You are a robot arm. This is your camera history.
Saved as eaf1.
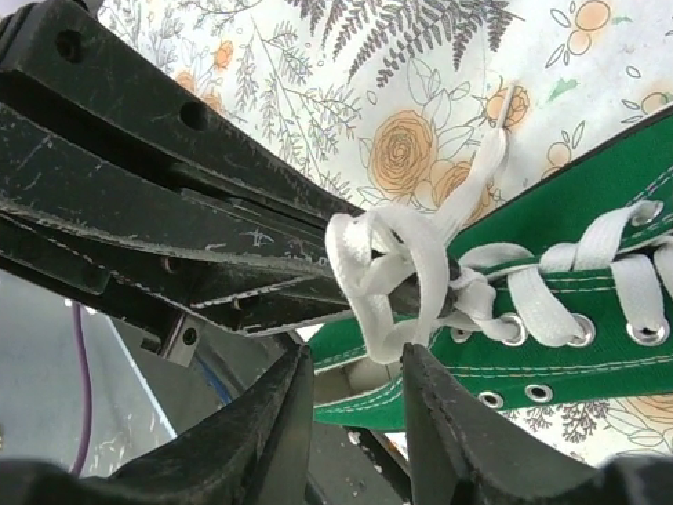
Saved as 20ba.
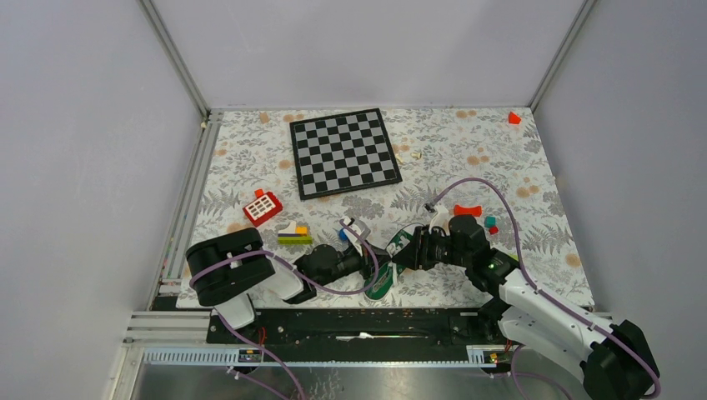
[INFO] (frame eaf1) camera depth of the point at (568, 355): 161 mm
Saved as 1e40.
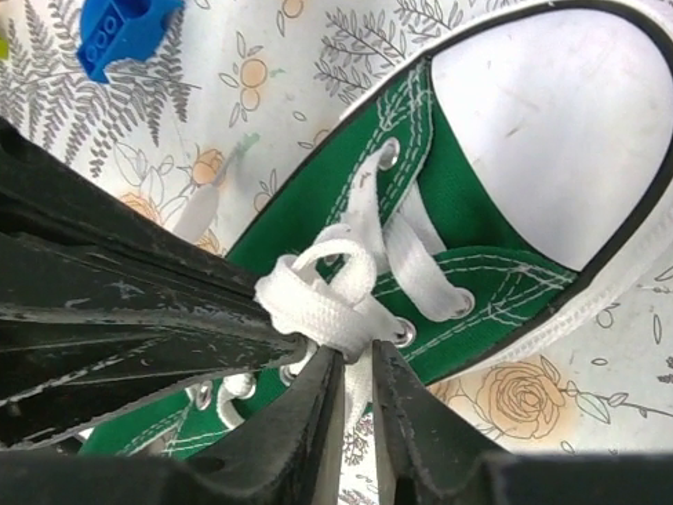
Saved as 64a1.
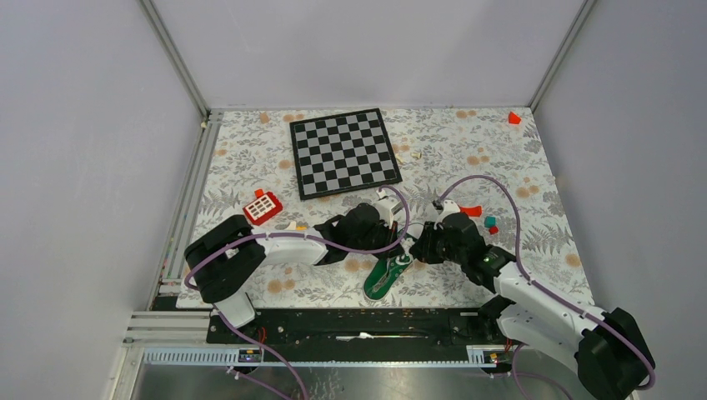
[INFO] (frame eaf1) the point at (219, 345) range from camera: 383 mm
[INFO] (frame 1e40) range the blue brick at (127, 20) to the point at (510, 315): 192 mm
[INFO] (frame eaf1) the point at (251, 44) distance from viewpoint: 376 mm
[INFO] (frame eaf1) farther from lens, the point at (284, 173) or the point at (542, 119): the point at (542, 119)
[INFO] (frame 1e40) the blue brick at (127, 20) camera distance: 245 mm
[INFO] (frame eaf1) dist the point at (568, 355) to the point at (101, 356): 437 mm
